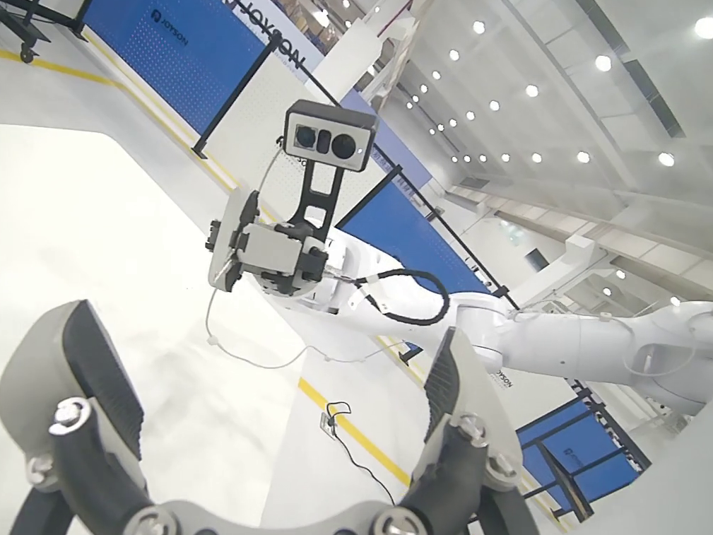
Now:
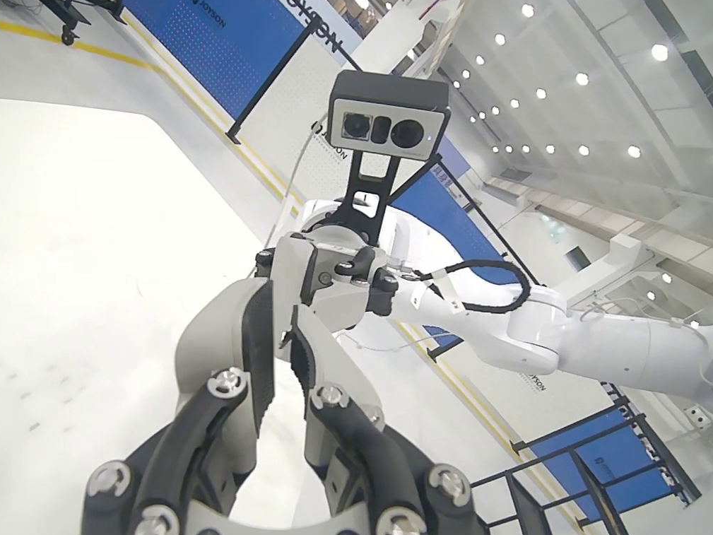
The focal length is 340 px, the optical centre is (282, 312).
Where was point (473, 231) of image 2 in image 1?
[435, 238]
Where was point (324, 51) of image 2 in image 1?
[286, 69]
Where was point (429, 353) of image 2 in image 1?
[402, 357]
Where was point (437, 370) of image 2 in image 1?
[409, 373]
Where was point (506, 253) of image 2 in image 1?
[468, 258]
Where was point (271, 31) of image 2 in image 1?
[233, 48]
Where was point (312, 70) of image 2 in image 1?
[275, 86]
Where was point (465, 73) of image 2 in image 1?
[423, 88]
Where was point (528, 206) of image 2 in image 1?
[487, 212]
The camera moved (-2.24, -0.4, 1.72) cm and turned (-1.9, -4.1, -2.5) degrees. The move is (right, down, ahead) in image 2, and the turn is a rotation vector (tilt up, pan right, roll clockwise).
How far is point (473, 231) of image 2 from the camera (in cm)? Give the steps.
Match in image 1: (435, 238)
Lens distortion: small
Corrected for the turn = (435, 238) rotated by (1.9, 4.1, 2.5) degrees = (470, 231)
Parallax in x = 470 - 473 = -3 px, too small to triangulate
Depth by eye ~ 269.0 cm
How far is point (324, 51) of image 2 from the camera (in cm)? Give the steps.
Match in image 1: (286, 69)
Lens distortion: too large to triangulate
Depth by eye ~ 250.5 cm
